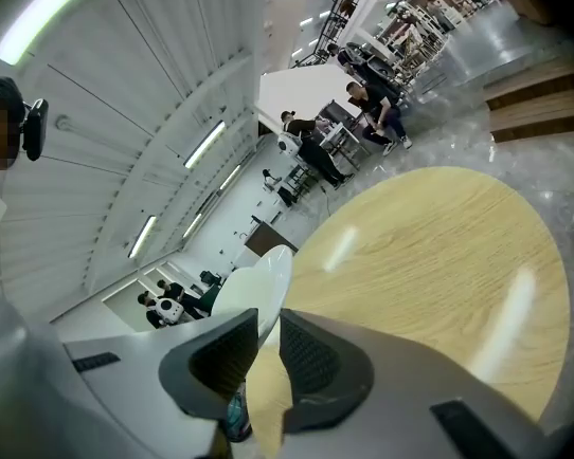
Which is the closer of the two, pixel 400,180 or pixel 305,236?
pixel 400,180
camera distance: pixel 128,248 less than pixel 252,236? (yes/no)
no
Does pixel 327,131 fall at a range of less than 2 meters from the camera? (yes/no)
no
